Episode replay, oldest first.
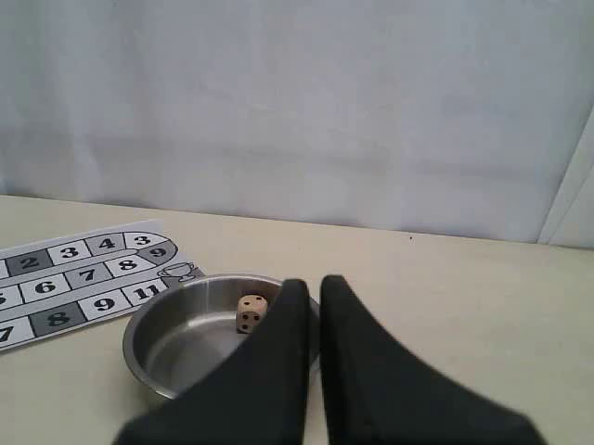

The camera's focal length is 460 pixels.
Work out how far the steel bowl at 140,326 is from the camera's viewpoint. approximately 40.7 cm
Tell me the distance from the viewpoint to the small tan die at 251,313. approximately 45.4 cm
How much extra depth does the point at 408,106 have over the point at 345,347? approximately 56.6 cm
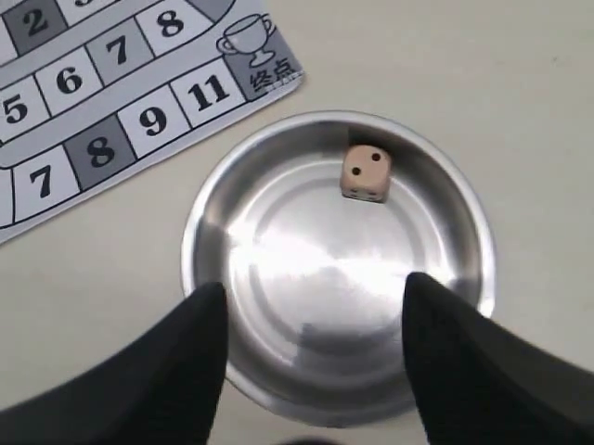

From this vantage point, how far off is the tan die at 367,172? approximately 28.3 cm
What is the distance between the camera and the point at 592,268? approximately 28.3 cm
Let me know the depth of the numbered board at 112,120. approximately 34.9 cm
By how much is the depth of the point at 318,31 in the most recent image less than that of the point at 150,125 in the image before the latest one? 34.5 cm
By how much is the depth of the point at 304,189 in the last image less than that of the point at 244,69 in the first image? 32.9 cm
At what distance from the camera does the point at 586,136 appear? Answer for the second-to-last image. approximately 64.4 cm
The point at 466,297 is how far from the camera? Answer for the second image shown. approximately 26.6 cm
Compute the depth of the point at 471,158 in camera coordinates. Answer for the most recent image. approximately 30.9 cm
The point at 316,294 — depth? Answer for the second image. approximately 29.8 cm
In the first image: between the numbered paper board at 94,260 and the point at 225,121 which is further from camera the point at 225,121
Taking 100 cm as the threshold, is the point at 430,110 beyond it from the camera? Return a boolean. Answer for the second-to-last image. false
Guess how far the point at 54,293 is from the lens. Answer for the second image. approximately 32.1 cm
